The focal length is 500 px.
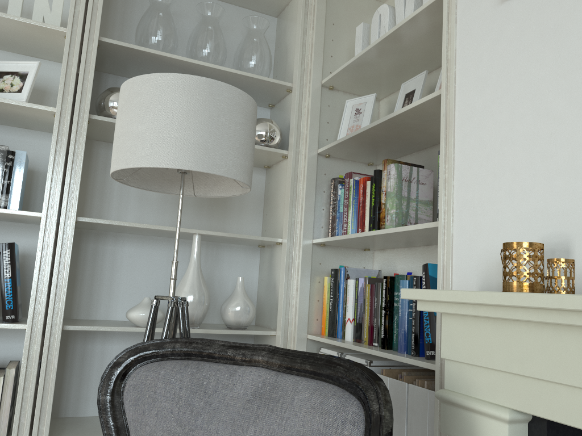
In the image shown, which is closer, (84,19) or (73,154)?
(73,154)

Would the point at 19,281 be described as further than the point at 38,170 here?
No

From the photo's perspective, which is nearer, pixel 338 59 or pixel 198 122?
pixel 198 122

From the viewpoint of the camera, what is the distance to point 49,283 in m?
1.88

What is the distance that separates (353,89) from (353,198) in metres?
0.58

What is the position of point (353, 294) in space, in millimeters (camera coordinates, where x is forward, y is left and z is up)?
(1980, -247, -300)

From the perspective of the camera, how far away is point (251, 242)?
2369mm

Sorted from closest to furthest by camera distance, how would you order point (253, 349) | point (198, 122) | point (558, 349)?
point (558, 349)
point (253, 349)
point (198, 122)

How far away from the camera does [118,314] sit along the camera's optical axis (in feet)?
7.40

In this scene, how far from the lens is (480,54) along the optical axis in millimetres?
1330

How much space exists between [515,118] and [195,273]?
1.38 metres

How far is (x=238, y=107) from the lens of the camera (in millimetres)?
1466

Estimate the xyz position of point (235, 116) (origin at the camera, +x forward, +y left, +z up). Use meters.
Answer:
(1.46, 0.16, 0.29)

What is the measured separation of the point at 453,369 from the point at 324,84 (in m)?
1.57

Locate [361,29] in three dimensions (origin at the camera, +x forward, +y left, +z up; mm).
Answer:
(2186, -304, 819)

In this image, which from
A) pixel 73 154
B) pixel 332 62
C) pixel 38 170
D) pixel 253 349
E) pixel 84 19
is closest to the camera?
pixel 253 349

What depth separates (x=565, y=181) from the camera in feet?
3.46

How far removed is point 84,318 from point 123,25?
4.51 feet

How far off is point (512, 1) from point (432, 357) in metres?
1.00

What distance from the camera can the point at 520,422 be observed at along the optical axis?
0.93m

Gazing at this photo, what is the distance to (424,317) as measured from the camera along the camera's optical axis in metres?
1.55

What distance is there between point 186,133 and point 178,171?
8.3 inches

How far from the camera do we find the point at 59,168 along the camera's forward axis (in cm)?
187
